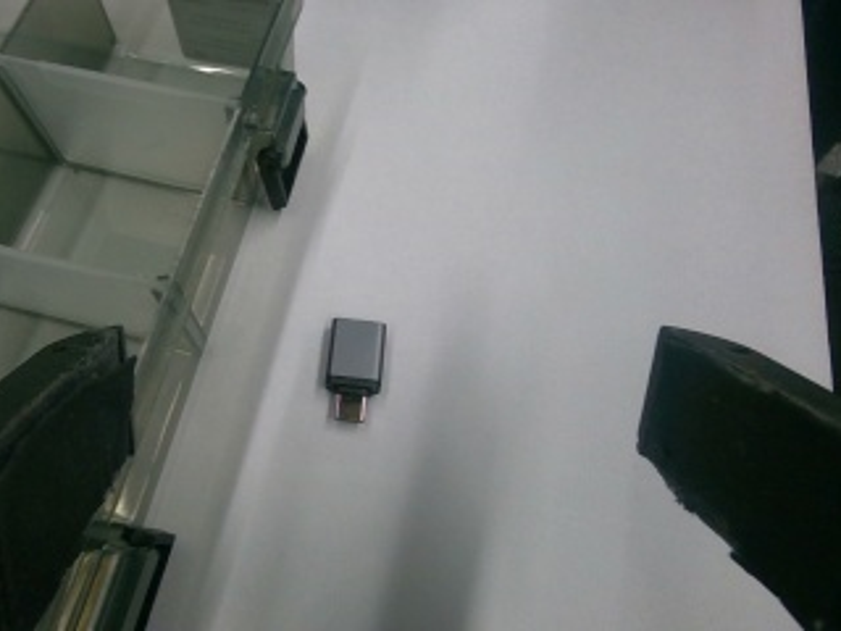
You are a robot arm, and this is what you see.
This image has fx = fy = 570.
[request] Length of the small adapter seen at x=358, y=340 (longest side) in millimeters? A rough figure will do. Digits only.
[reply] 26
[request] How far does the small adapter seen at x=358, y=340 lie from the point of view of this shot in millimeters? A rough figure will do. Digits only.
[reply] 151
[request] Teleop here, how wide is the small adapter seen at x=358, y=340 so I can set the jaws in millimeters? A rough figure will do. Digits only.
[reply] 14
